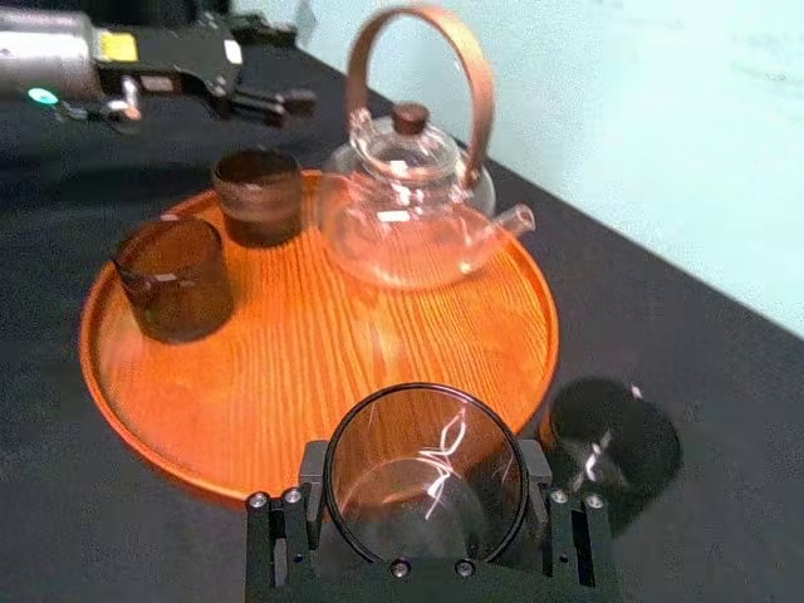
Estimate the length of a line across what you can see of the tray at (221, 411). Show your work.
Real size ≈ 30.2 cm
Opposite edges: (82, 324), (542, 399)
Size in pixels = √((542 - 82)² + (399 - 324)²) = 466 px
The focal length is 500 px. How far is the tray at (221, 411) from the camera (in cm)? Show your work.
Distance = focal length × real size / size in pixels = 500 × 30.2 / 466 = 32.4 cm
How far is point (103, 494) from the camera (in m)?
0.258
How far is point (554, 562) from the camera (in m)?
0.140
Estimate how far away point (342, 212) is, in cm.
36.4
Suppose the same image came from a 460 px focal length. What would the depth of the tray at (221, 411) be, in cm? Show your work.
Distance = focal length × real size / size in pixels = 460 × 30.2 / 466 = 29.8 cm
